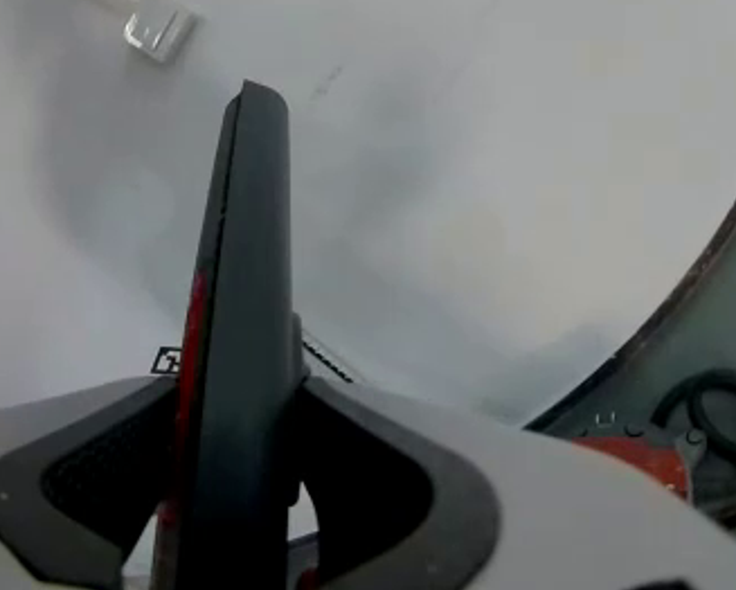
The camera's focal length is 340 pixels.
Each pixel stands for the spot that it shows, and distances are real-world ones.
> How far is it from the spot at pixel (381, 273) over to the spot at pixel (541, 12)?
52.5 centimeters.
> Pick the farther one: the spot at pixel (73, 352) or the spot at pixel (410, 91).
The spot at pixel (73, 352).
> Distance of the spot at pixel (410, 91) relative to the spot at pixel (455, 215)?
22.7 centimeters.
> In this picture, how far from the camera is the spot at pixel (10, 154)?
38.5 centimeters.
